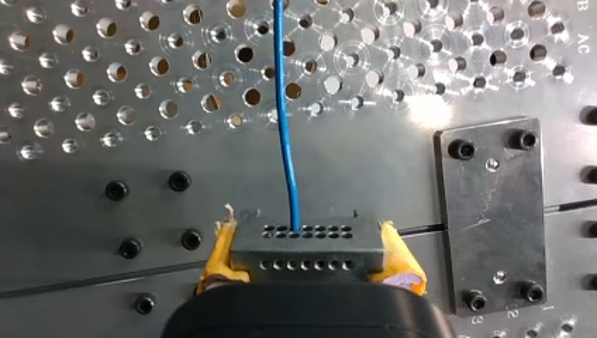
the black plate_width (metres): 0.052
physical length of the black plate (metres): 0.101
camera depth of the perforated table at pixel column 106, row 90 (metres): 0.201
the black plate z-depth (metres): 0.217
